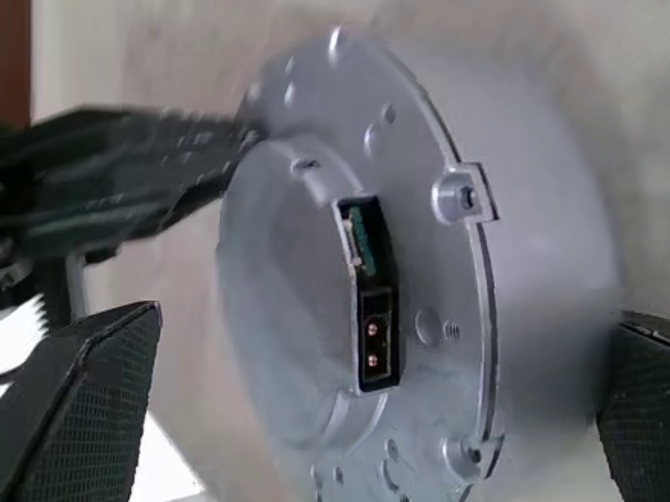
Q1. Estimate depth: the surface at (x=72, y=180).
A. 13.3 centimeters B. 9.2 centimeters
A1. A.

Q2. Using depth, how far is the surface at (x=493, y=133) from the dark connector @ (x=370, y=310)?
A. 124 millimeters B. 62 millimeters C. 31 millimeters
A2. C.

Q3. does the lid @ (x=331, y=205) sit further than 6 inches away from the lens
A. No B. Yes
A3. A.

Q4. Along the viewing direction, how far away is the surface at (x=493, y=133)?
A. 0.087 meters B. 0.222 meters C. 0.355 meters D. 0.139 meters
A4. A.

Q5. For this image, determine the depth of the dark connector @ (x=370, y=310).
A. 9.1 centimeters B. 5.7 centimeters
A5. A.

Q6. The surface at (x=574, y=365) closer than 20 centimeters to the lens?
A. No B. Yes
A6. B.

